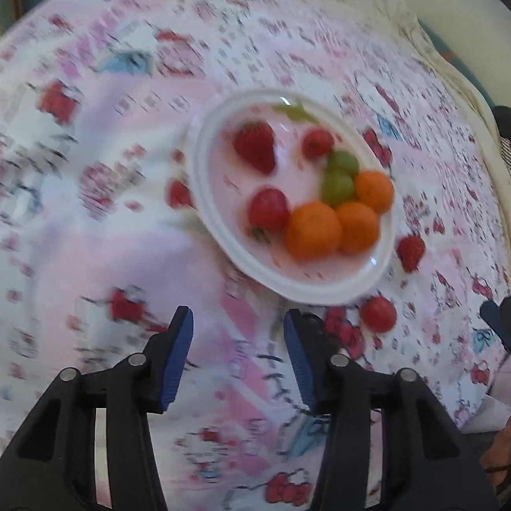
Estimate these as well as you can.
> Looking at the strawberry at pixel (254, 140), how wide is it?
3.0 cm
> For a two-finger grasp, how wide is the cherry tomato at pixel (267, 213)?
2.9 cm
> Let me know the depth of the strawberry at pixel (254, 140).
16.7 cm
